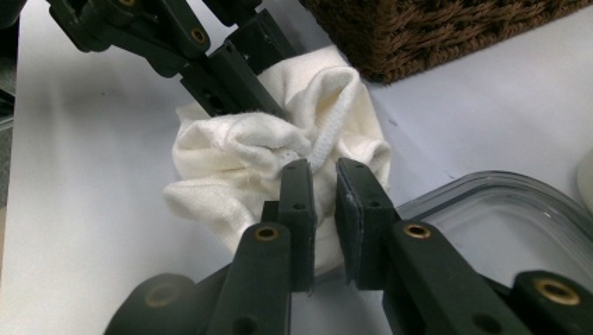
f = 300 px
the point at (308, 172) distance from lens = 9 cm.
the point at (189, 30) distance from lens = 9 cm.
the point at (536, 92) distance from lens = 14 cm.
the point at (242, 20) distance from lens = 13 cm.
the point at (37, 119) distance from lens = 16 cm.
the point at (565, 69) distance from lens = 15 cm.
